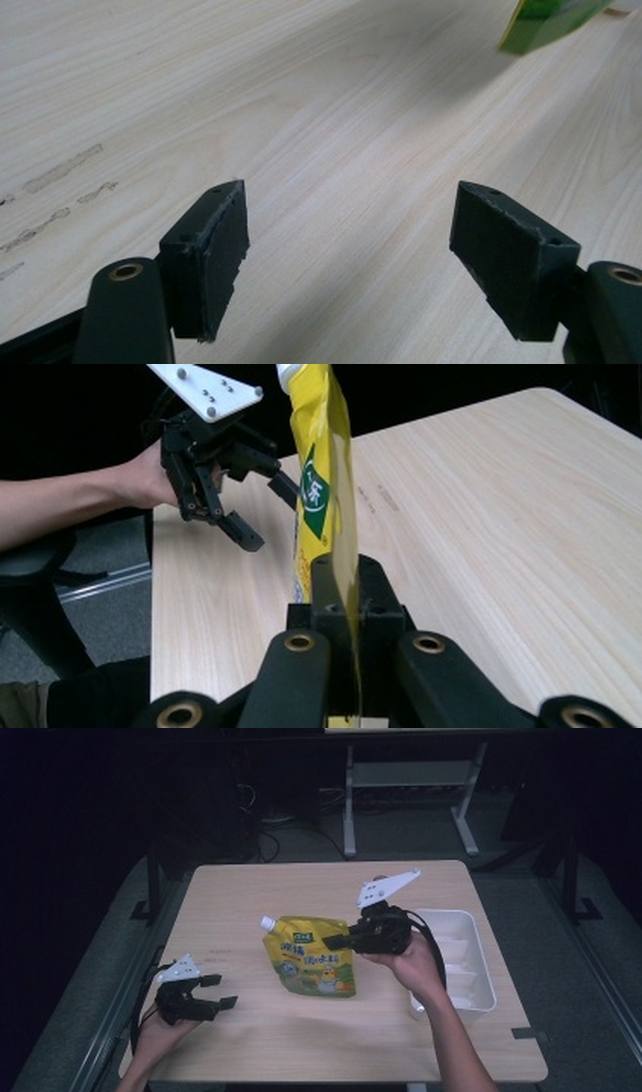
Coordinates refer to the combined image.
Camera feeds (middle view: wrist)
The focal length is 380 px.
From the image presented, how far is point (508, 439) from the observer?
502 millimetres

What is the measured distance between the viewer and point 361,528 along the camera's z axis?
0.425m

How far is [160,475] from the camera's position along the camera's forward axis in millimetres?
367

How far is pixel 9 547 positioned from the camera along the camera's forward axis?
1.349 feet

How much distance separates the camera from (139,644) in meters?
1.134

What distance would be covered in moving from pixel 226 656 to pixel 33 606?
0.330 m

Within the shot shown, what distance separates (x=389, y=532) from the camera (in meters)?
0.416

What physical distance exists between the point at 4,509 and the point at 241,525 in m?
0.285

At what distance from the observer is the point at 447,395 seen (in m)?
1.113

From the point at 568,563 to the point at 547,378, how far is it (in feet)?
3.831

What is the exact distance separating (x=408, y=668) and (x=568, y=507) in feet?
1.396

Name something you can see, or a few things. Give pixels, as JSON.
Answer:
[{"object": "thin pouch", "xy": [325, 511]}]

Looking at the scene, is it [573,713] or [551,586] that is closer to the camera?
[573,713]

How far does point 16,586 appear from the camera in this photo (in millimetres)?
446

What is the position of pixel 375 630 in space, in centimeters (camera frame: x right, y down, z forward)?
(1.1, 1.7, 7.7)

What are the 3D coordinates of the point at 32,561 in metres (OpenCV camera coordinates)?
(-0.325, 0.017, 0.405)

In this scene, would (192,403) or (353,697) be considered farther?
(192,403)

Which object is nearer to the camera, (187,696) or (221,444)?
(187,696)
